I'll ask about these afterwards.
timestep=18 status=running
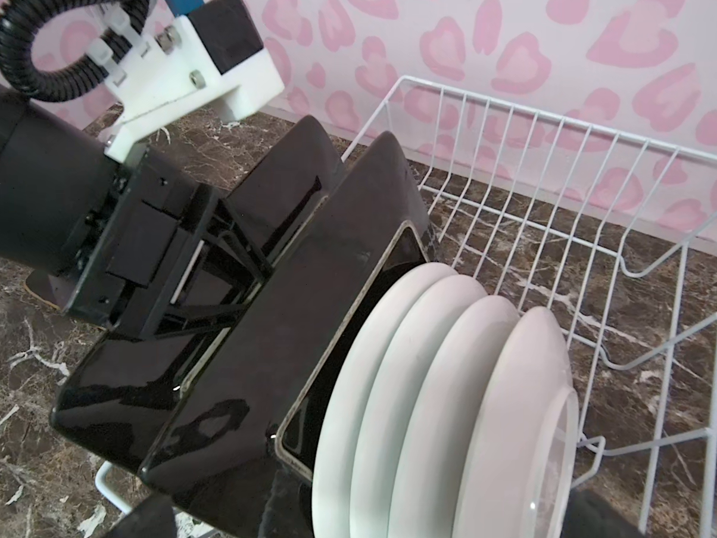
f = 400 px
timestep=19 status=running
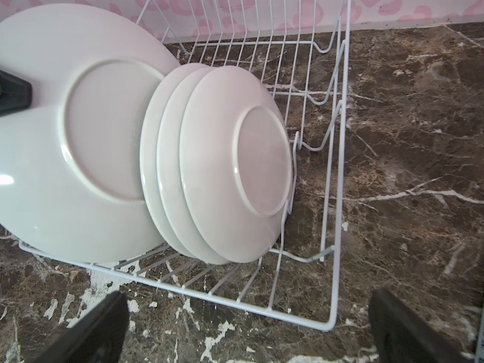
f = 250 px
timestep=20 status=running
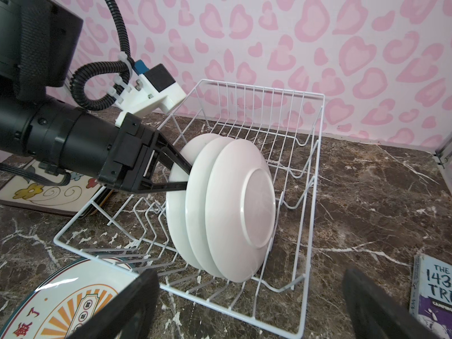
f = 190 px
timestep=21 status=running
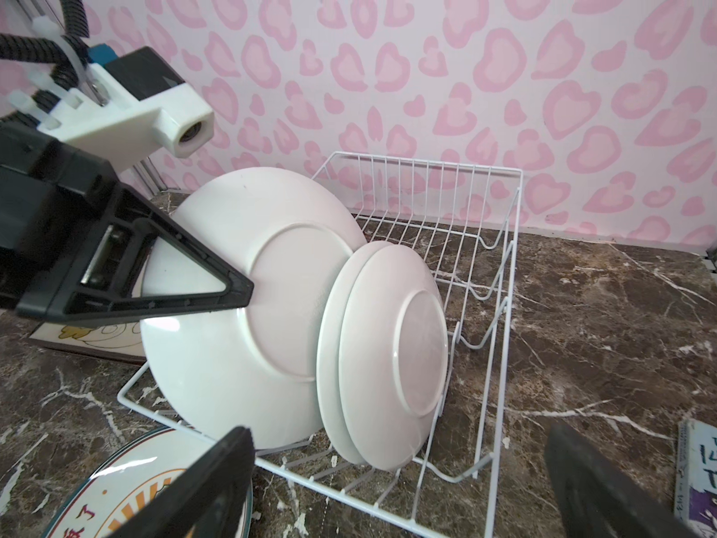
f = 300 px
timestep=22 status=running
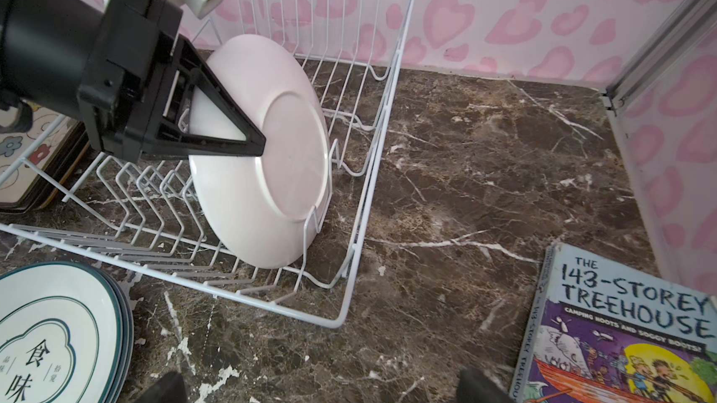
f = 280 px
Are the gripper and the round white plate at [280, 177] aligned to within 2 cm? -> no
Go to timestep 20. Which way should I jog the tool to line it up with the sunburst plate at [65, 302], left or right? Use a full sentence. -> To line up with the sunburst plate at [65, 302], the gripper must shift left.
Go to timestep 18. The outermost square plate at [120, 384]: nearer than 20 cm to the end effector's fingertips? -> yes
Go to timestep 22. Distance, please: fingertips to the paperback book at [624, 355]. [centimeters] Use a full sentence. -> The gap between the jaw tips and the paperback book at [624, 355] is about 32 cm.
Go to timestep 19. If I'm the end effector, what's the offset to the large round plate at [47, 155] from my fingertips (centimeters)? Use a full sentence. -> In gripper coordinates, the offset from the fingertips to the large round plate at [47, 155] is 12 cm left, 2 cm up and 8 cm forward.
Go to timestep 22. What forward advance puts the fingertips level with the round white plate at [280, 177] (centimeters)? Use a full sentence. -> For the fingertips to be even with the round white plate at [280, 177], the arm must advance 18 cm.
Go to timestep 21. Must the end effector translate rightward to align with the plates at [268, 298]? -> no
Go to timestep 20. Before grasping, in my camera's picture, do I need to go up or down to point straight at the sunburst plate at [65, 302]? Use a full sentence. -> In the wrist camera frame, the gripper points at the sunburst plate at [65, 302] by going down.
